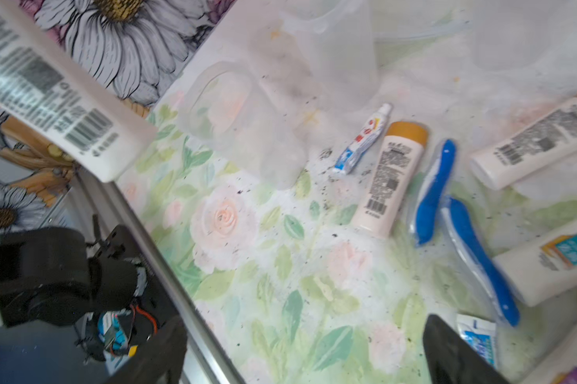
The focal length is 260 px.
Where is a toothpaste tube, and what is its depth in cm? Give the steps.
Pixel: (376, 123)
Edges: (340, 171), (391, 104)
Span in the image = sqrt((391 - 340)**2 + (171 - 104)**2) = 84 px
Actual span ~ 9.6 cm
Depth = focal length * actual span / span in the image = 260 * 9.6 / 84 = 29.7 cm
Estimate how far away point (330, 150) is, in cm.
33.1
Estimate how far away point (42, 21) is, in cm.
40.9
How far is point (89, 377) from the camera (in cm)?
35.3
